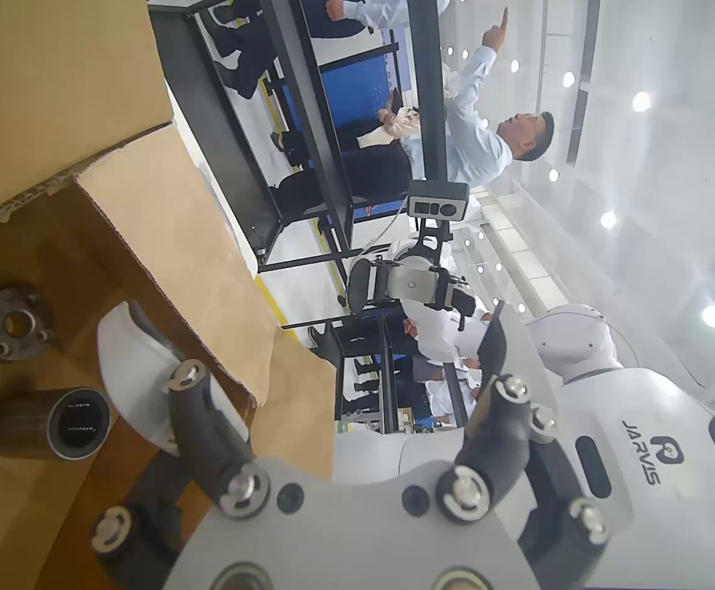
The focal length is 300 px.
Input: Depth of pixel column 433, row 214 from the viewer? Roughly is fine.
Output: About 34 cm from the camera.
Input: What's the camera depth reading for pixel column 636, row 480? Roughly is fine.
Output: Somewhere near 29 cm.
Input: What's the spatial distance between pixel column 309, row 259 and pixel column 124, row 450? Roughly is fine.
Output: ~85 cm
Input: How far off is pixel column 357, row 98 from whoever took this picture? Roughly is fine.
Output: Around 248 cm.
Input: I need the actual distance from pixel column 433, row 214 to pixel column 229, row 103, not the on-screen one. Roughly is fine.
Output: It comes to 109 cm.
